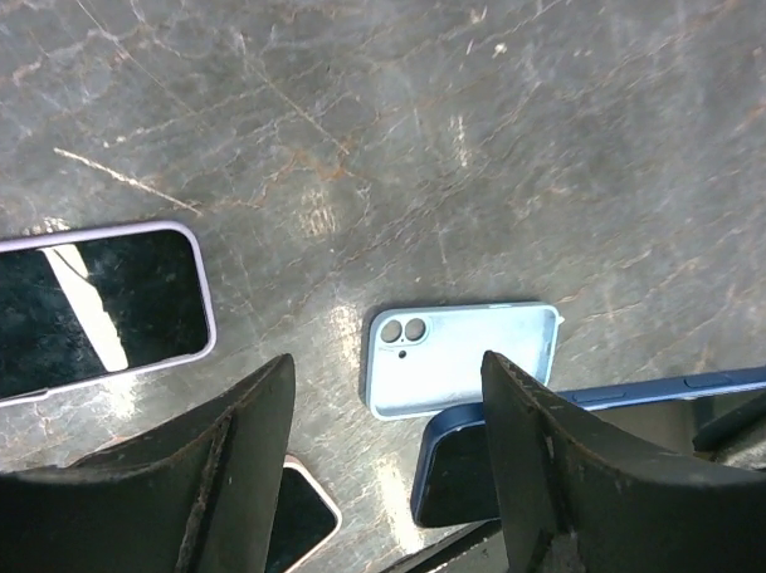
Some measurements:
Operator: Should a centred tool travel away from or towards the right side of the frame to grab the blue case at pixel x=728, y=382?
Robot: Towards.
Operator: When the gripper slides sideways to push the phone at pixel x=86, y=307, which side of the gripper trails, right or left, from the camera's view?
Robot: Right.
